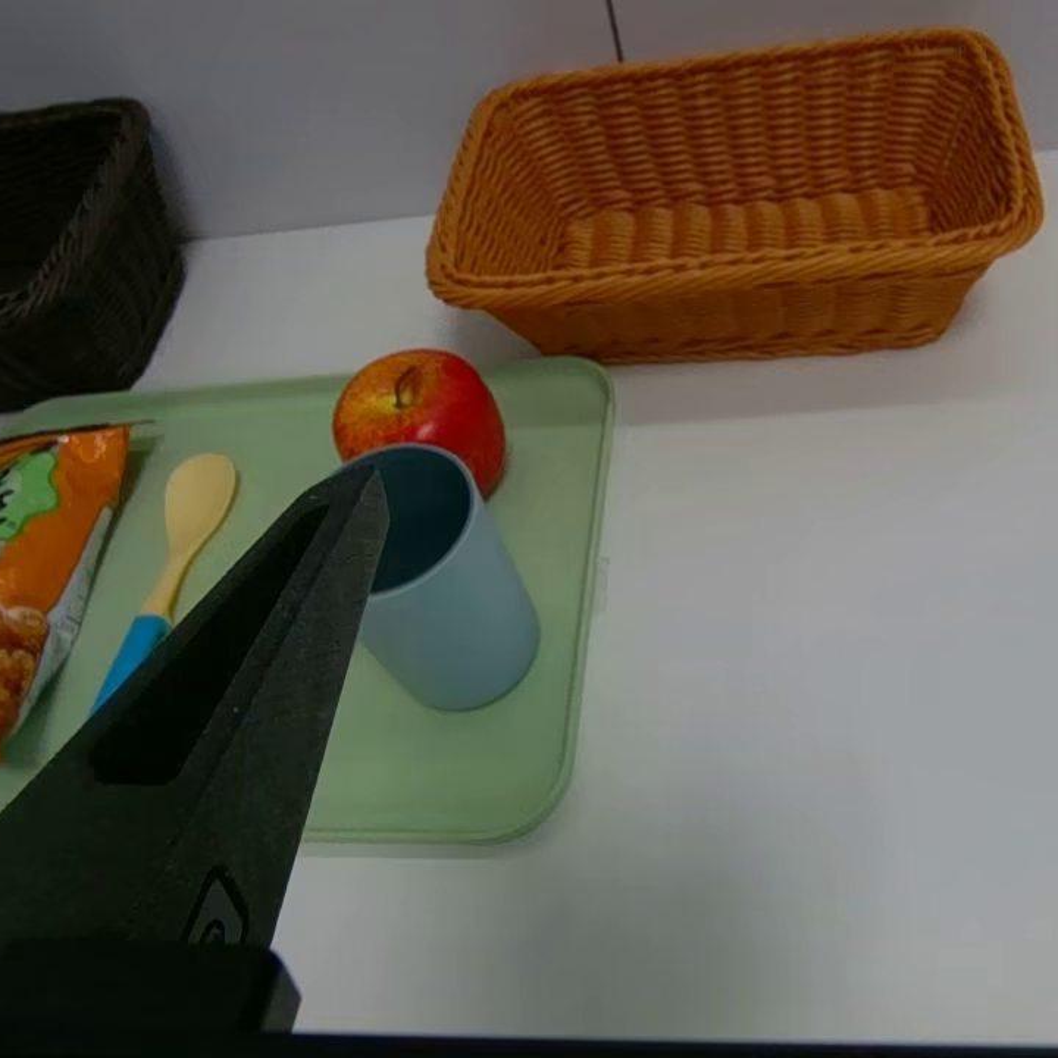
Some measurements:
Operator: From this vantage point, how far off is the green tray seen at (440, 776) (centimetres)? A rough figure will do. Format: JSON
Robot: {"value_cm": 40}
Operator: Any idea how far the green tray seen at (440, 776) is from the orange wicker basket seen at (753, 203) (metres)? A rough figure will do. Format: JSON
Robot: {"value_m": 0.39}
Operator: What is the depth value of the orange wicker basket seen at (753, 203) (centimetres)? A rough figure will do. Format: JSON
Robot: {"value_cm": 59}
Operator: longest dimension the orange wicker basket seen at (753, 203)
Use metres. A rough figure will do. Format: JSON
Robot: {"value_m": 0.29}
